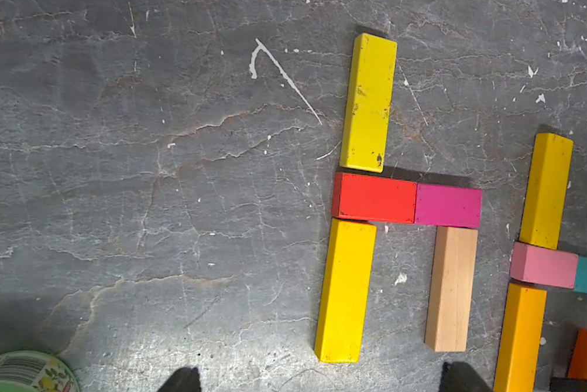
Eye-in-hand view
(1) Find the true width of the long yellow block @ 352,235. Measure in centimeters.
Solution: 3.3 cm.
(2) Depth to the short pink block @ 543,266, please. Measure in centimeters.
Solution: 33.0 cm.
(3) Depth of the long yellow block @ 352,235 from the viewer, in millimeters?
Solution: 272 mm.
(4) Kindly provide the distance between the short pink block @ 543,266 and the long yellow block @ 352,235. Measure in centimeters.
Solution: 17.9 cm.
